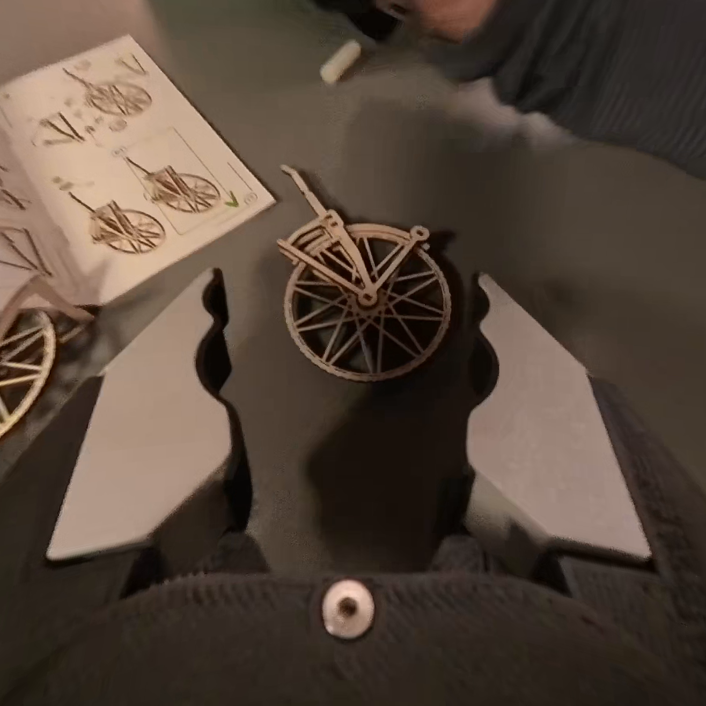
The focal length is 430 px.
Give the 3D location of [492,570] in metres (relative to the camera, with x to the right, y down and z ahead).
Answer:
(0.024, 0.036, 0.076)

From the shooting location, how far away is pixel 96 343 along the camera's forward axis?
17.3 cm

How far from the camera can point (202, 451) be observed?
7.6 centimetres

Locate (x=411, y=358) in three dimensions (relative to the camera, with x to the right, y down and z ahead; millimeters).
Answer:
(23, 0, 167)

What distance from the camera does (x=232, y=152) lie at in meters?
0.208

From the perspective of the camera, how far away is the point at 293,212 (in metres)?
0.194

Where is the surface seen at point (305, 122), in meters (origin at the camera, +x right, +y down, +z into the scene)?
(-0.024, -0.122, 0.215)

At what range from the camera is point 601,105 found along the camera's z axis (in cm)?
17.7

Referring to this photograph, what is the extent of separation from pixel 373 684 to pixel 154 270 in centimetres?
17.8

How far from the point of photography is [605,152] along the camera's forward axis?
20.3 cm

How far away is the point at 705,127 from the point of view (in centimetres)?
17.1

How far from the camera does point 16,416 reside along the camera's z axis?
5.70 inches

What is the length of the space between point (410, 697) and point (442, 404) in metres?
0.119

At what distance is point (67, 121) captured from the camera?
0.714ft
